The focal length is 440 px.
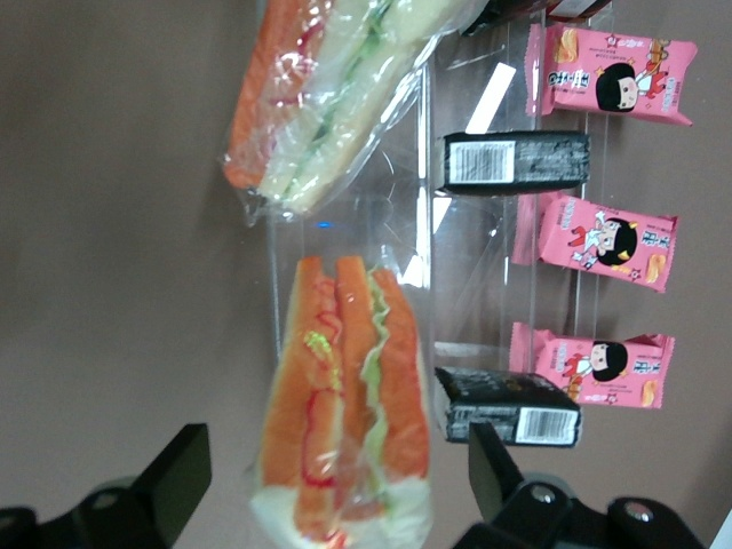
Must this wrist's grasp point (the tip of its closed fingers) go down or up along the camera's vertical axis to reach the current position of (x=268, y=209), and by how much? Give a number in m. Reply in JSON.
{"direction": "up", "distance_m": 0.082}

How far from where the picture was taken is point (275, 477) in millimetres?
113

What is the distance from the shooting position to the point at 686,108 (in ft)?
1.203

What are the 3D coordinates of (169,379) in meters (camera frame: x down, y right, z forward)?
(0.085, -0.164, 0.358)

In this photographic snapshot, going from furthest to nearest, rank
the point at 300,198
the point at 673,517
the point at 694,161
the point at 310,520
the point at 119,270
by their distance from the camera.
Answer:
the point at 694,161 > the point at 119,270 > the point at 300,198 > the point at 310,520 > the point at 673,517

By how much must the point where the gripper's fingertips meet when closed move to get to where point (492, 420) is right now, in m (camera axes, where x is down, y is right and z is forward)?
(0.024, 0.074, 0.078)

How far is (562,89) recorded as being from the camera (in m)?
0.288

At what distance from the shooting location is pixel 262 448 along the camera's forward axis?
12.1 centimetres

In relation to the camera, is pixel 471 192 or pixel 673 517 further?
pixel 471 192

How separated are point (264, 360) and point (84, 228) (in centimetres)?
17.2

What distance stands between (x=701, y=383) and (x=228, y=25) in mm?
511

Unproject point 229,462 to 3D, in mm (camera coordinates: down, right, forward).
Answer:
(160, -121, 373)

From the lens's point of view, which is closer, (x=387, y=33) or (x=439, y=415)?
(x=387, y=33)

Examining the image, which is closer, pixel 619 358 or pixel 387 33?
pixel 387 33

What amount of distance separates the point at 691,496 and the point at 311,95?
51.3 cm

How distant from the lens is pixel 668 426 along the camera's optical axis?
411 mm

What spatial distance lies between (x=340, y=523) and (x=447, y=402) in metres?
0.133

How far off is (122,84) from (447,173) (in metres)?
0.262

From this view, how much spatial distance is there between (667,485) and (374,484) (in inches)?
17.59

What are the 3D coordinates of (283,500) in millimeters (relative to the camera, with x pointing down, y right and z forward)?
(58, -23, 113)

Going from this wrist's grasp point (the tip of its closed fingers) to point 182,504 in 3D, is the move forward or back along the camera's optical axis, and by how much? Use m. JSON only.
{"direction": "back", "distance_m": 0.037}

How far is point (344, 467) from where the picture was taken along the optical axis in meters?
0.115

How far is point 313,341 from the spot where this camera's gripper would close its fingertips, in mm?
32

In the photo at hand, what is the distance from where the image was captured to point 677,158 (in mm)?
372

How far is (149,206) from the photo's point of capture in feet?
1.104

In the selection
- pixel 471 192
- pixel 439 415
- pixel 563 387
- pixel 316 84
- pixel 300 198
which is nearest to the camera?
pixel 316 84

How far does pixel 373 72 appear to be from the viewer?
137 mm
